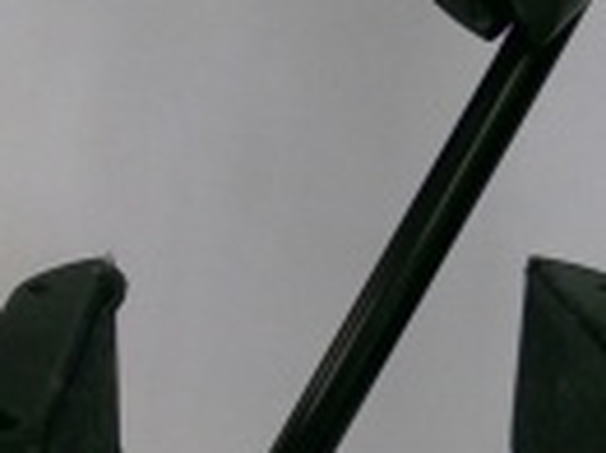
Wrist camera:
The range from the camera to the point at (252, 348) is 0.250 metres.
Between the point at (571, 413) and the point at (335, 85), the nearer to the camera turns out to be the point at (571, 413).
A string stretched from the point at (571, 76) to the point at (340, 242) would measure 0.064 metres.
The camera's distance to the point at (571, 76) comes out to 0.218 metres.
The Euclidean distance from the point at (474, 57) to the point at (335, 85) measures 0.037 metres.
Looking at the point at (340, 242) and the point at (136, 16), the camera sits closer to the point at (340, 242).
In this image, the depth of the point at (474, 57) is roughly 0.232 metres.
